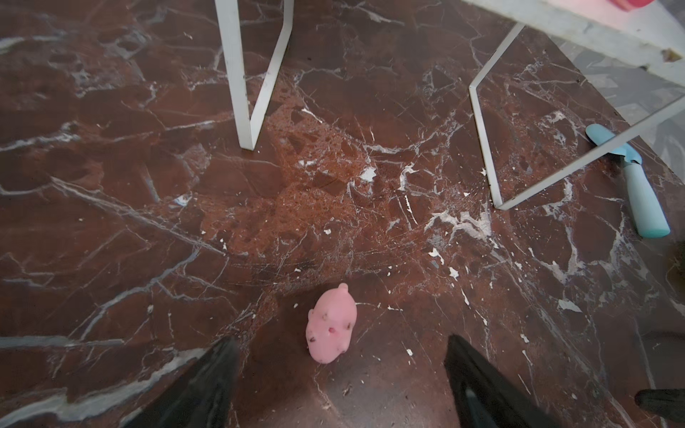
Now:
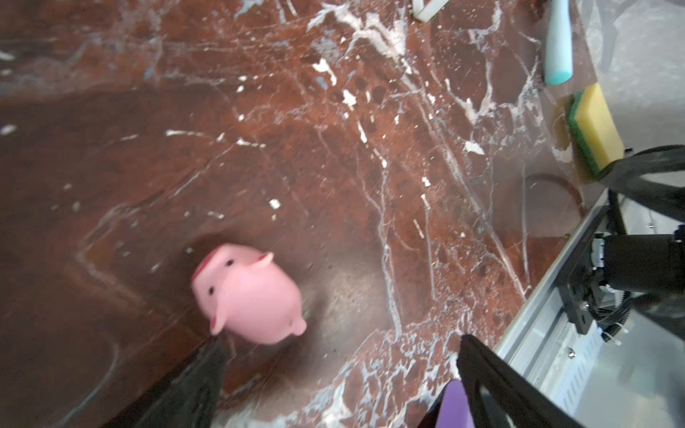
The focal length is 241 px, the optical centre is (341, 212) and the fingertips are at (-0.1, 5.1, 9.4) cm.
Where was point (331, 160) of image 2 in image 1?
[444, 319]
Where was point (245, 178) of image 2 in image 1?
[392, 332]
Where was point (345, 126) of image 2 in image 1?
[452, 293]
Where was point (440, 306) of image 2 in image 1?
out of view
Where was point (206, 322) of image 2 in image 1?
out of view
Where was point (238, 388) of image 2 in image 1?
out of view
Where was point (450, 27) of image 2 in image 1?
[526, 207]
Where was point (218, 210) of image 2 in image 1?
[377, 354]
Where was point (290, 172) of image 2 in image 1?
[418, 328]
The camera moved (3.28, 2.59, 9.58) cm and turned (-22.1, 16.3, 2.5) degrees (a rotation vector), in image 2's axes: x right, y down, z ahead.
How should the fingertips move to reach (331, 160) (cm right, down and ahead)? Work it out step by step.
In image 1: (444, 319)
Lens distortion: small, but non-square pixels can throw off triangulation
Depth by eye: about 14.9 cm
Right of the camera: about -0.6 cm
Down from the camera: about -3.0 cm
From the fingertips = (right, down, depth) - fingertips = (-0.6, -3.0, 14.9) - (-0.1, 5.1, 9.4) = (-0.5, -8.1, 5.5) cm
Between the fingers? no
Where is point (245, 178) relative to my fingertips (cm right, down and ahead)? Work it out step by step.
In image 1: (392, 332)
Lens distortion: small
Corrected for the turn = (392, 332) rotated by (22.1, -16.3, -2.5) degrees = (323, 228)
Disparity in x = 323 - 245 = 78 px
Pixels from centre = 323 - 341 = -18 px
Depth = (focal length * move right - pixels from centre * move ahead) / disparity = (241 * 3.28 - (-18) * 9.58) / 78 = (790.48 - (-172.44)) / 78 = 962.92 / 78 = 12.3 cm
Right of the camera = (x - centre x) * depth / focal length = (245 - 341) * 12.3 / 241 = -4.9 cm
Down from the camera = (y - centre y) * depth / focal length = (178 - 212) * 12.3 / 241 = -1.7 cm
From the fingertips = (right, down, depth) - fingertips = (-4.9, -1.7, 12.3) - (-0.1, 5.1, 9.4) = (-4.8, -6.8, 2.9) cm
Between the fingers? no
